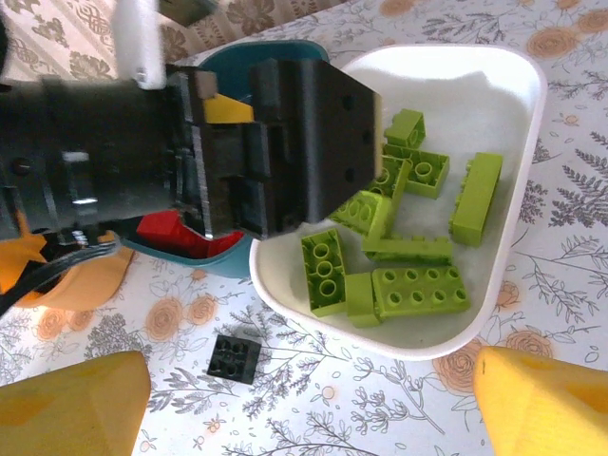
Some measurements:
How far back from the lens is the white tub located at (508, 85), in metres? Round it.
0.29 m
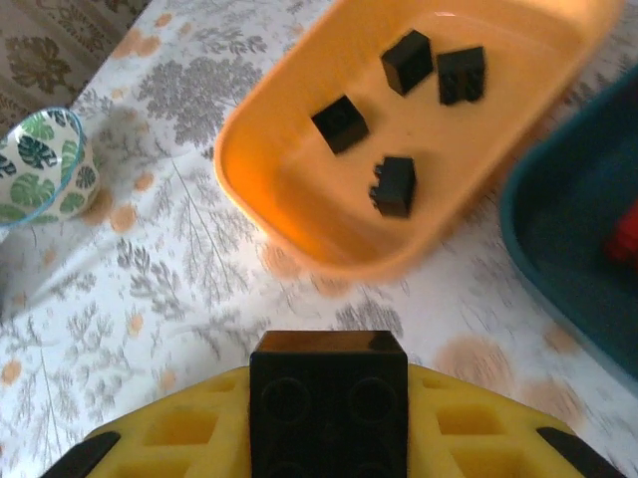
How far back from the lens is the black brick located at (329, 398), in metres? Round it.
0.07 m
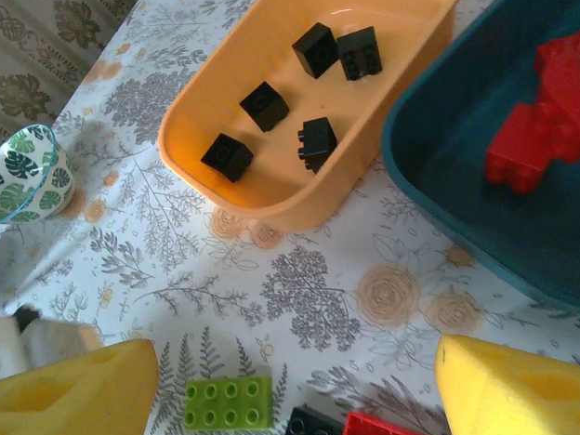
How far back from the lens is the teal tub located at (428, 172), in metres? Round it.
0.26 m
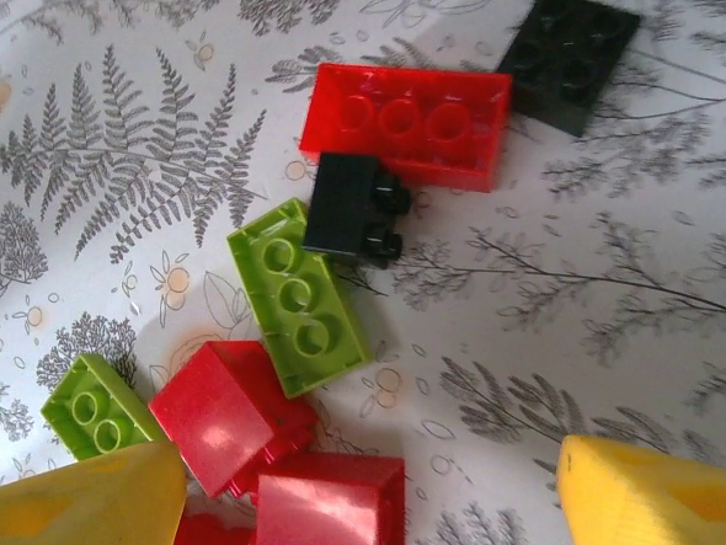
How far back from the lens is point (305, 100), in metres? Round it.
0.19 m
